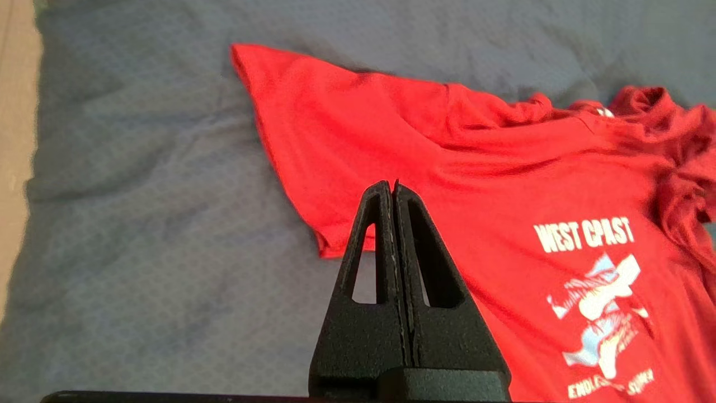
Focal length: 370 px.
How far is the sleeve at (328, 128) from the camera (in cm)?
27.1
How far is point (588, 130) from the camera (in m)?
0.33
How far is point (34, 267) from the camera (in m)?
0.21
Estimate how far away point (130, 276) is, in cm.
21.1
